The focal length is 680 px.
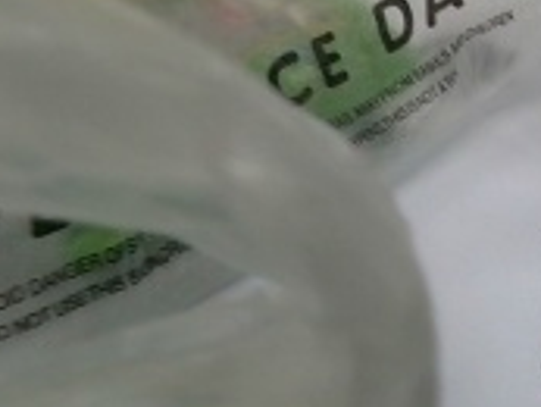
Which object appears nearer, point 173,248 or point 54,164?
point 54,164

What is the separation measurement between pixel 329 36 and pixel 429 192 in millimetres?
50

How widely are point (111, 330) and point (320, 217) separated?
0.053 m

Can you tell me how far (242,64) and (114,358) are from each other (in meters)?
0.077

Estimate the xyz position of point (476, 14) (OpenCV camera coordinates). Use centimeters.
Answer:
(5.9, -5.5, 19.1)

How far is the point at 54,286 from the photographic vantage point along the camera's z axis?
0.134 m

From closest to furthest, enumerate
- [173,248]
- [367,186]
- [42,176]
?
[42,176] → [173,248] → [367,186]

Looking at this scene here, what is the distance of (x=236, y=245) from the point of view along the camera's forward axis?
0.155 metres

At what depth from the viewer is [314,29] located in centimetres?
17.9

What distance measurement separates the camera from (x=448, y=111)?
202 mm

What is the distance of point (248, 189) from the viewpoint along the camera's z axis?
0.503 ft

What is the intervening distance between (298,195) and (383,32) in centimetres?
5.5

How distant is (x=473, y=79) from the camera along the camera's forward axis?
0.204m

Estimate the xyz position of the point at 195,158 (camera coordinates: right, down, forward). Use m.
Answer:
(-0.015, -0.009, 0.143)

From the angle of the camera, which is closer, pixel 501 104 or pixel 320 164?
pixel 320 164

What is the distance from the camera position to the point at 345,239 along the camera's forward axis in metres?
0.165

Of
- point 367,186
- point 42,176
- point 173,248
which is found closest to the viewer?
point 42,176

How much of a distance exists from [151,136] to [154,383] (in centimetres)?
4.7

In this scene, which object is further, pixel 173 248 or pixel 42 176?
pixel 173 248

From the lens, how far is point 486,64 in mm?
202

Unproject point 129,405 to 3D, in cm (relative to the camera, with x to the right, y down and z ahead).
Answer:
(-2.5, 3.7, 12.8)

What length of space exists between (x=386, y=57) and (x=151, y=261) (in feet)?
0.284

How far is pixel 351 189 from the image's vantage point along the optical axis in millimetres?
172
